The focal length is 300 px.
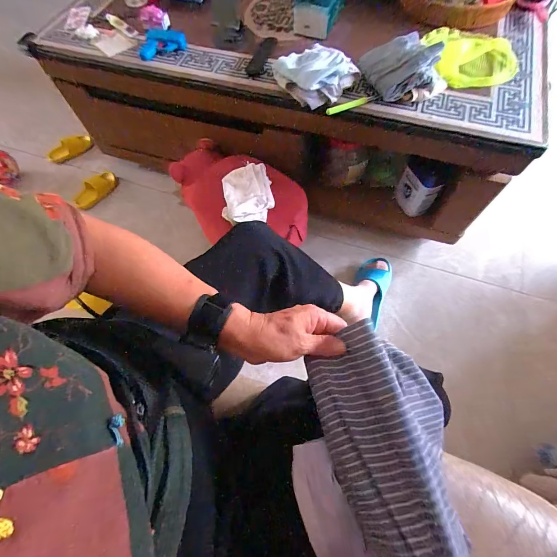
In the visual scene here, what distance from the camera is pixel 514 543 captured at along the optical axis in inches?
13.94

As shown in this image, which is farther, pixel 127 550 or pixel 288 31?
pixel 288 31

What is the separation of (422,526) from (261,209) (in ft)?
2.03

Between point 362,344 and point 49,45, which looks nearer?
point 362,344

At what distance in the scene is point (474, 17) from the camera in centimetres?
75.7

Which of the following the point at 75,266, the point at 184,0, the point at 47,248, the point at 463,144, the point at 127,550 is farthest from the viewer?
the point at 184,0

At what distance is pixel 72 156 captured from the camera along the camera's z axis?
3.876ft

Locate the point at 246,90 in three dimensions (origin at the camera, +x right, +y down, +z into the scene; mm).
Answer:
(-74, -437, 703)

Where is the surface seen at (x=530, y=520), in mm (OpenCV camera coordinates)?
(316, 303, 378)

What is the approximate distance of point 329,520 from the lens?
12.07 inches

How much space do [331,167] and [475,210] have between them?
1.288 ft

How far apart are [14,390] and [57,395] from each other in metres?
0.02

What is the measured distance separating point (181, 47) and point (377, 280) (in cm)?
78.4

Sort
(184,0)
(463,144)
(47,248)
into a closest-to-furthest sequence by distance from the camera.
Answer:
(47,248), (463,144), (184,0)

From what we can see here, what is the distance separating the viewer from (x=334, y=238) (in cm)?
100.2

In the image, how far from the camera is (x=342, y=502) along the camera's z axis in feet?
1.00

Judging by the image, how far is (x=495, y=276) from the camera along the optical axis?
911 mm

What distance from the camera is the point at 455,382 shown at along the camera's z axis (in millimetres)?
781

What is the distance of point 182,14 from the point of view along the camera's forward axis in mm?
891

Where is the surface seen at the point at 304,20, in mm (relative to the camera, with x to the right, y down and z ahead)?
(67, -651, 761)

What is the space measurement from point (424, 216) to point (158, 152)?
33.69 inches

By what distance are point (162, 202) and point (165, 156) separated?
235 mm
